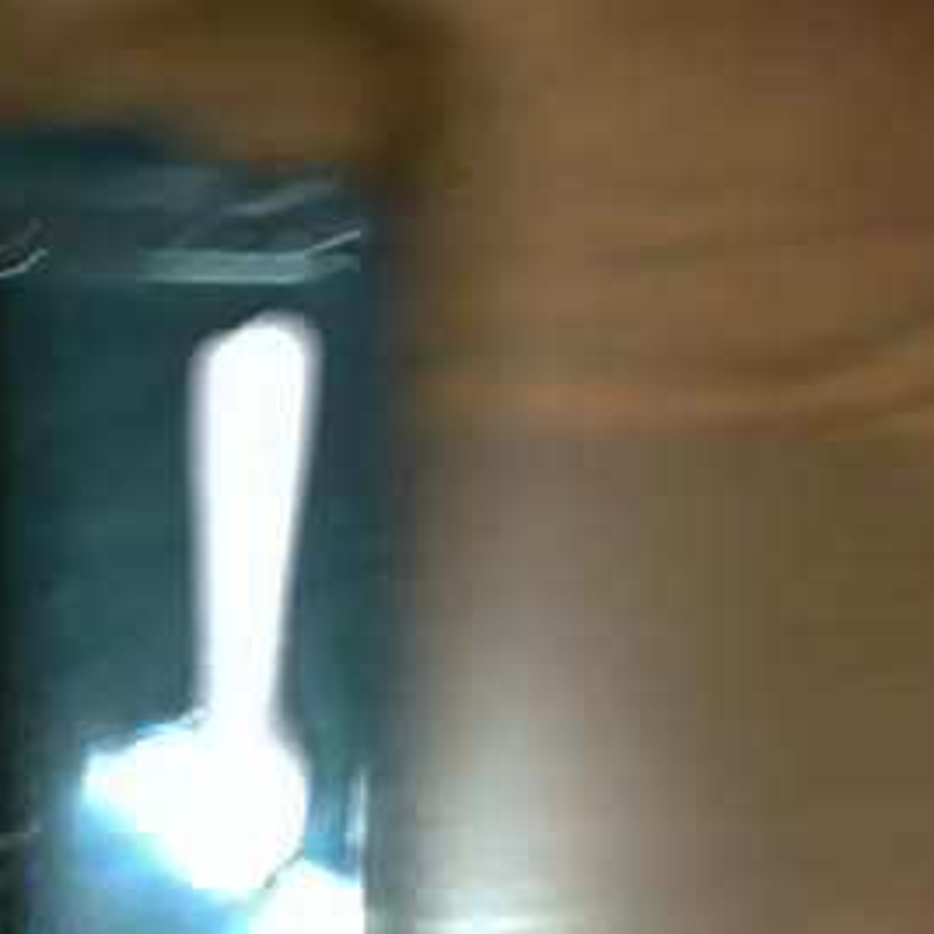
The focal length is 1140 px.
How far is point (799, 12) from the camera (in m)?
0.299
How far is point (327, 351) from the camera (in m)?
0.308
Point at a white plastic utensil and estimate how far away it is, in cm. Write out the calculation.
Pixel: (204, 785)
Endpoints: (193, 886), (206, 347)
Size in pixels = sqrt((206 - 193)^2 + (886 - 347)^2) = 539 px
Real size ≈ 15.4 cm
Depth = focal length * real size / size in pixels = 1140 * 15.4 / 539 = 32.6 cm
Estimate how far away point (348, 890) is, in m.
0.326
